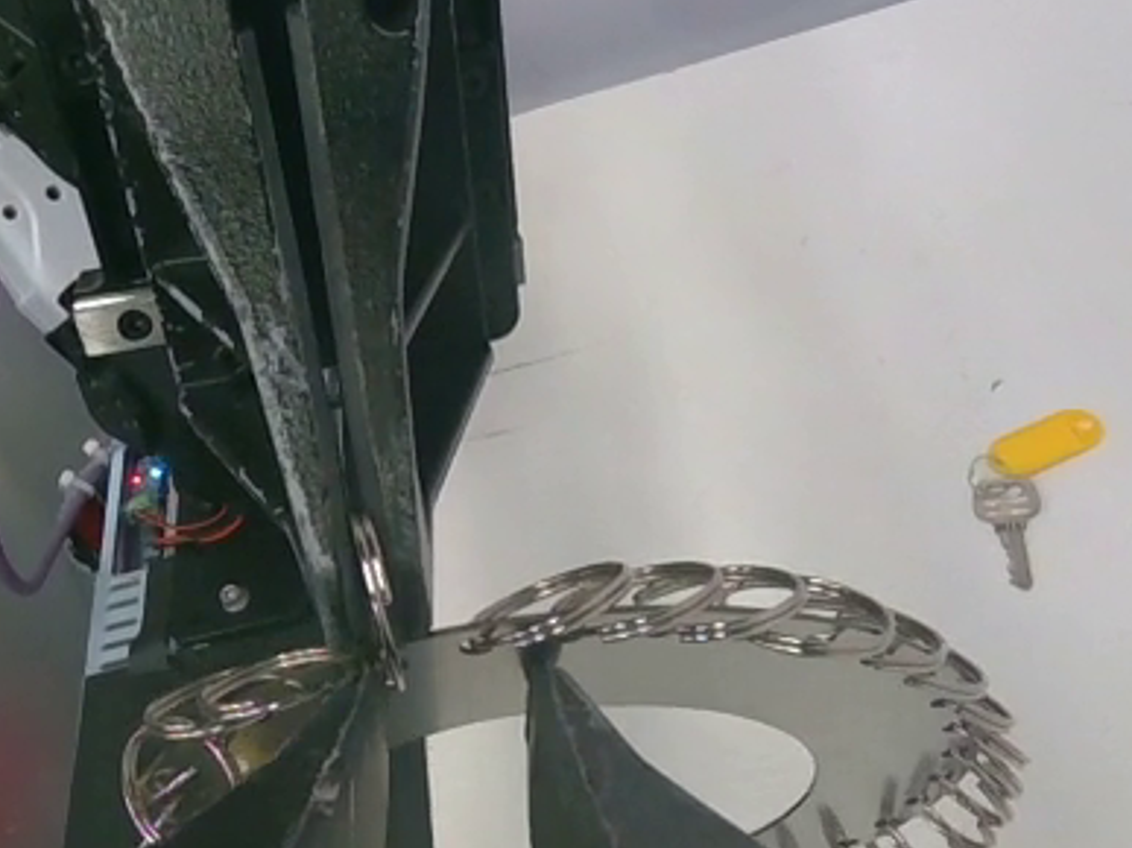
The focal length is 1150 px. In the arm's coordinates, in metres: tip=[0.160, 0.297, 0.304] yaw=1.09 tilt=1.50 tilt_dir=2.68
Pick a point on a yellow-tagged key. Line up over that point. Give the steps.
Yellow-tagged key: pixel (1063, 434)
Going straight down, the gripper lands at: (455, 699)
Error right in the picture ≈ 0.184 m
Error up in the picture ≈ 0.247 m
Picture right, in the arm's axes = (cos(yaw), sin(yaw)) = (cos(1.09), sin(1.09)) = (0.462, 0.887)
Picture up, in the arm's axes = (-sin(yaw), cos(yaw)) = (-0.887, 0.462)
Move = error right × picture right + error up × picture up = 0.184 × (0.462, 0.887) + 0.247 × (-0.887, 0.462) = (-0.134, 0.277) m
Target = tip + move = (0.160, 0.297) + (-0.134, 0.277) = (0.026, 0.574) m
Distance to move = √((-0.134)² + 0.277²) = 0.308 m
Lined up before the move (within 0.02 m)? 0.308 ≥ 0.02, so no
